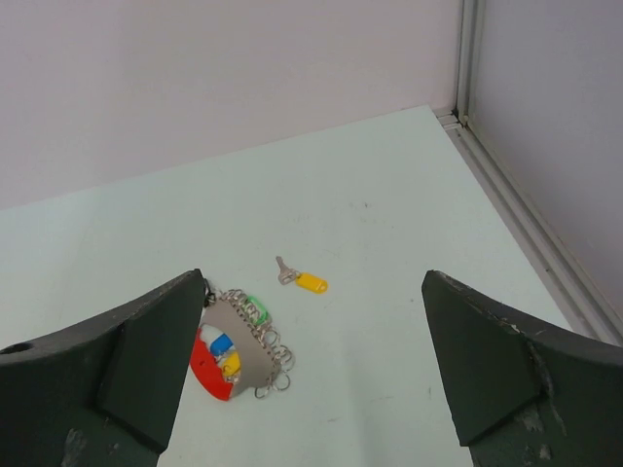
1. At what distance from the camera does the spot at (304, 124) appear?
Approximately 738 mm
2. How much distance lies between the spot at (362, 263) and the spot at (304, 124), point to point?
Approximately 347 mm
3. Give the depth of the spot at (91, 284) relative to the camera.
Approximately 588 mm
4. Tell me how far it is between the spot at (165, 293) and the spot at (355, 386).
Approximately 341 mm
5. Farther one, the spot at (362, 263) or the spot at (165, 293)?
The spot at (362, 263)
